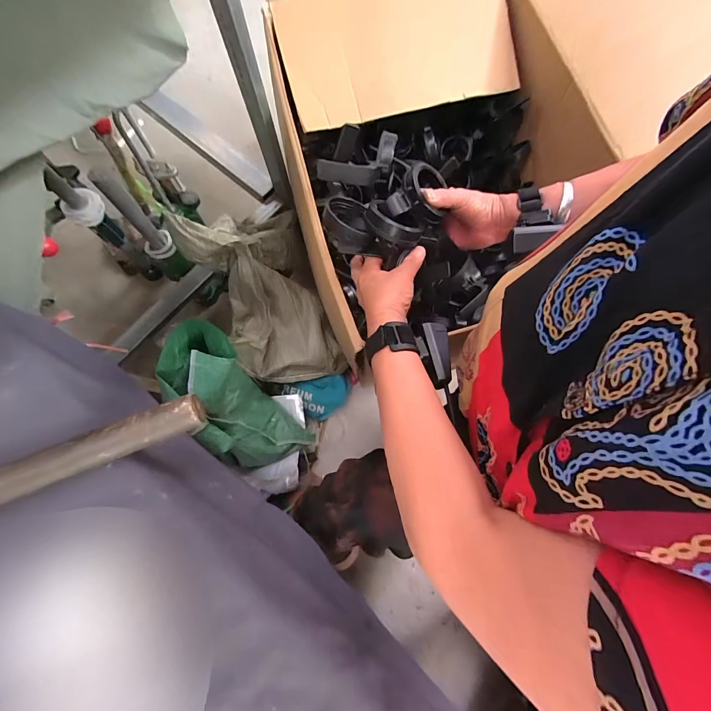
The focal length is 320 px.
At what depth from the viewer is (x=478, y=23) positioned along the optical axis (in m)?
0.689

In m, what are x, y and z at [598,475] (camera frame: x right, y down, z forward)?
(0.113, 0.056, 0.150)

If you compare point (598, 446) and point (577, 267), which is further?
point (577, 267)

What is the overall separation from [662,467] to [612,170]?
37.7 cm

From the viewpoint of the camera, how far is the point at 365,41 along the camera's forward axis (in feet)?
2.183

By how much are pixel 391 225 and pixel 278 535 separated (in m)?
0.356

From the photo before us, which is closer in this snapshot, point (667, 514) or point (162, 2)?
point (667, 514)

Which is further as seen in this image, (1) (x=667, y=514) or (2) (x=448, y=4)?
(2) (x=448, y=4)

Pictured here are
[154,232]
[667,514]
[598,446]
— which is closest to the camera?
[667,514]

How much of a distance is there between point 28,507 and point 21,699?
12.9 cm

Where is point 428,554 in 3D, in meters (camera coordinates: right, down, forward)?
(0.049, 0.133, 0.216)

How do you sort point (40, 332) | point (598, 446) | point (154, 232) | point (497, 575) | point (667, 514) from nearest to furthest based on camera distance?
point (667, 514) < point (598, 446) < point (497, 575) < point (40, 332) < point (154, 232)

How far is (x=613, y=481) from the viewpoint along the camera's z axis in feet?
0.471

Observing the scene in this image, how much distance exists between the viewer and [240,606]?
25.0 centimetres

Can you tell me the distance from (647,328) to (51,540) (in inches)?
17.23

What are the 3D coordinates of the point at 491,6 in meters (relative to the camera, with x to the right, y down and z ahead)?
(0.281, -0.720, 0.667)

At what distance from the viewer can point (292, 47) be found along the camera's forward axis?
24.69 inches

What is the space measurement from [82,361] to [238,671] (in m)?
0.322

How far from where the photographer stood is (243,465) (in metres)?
0.603

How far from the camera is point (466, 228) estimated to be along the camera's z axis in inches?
16.31

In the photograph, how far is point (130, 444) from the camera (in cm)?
25.5

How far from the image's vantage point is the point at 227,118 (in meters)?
1.054

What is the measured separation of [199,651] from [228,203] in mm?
878
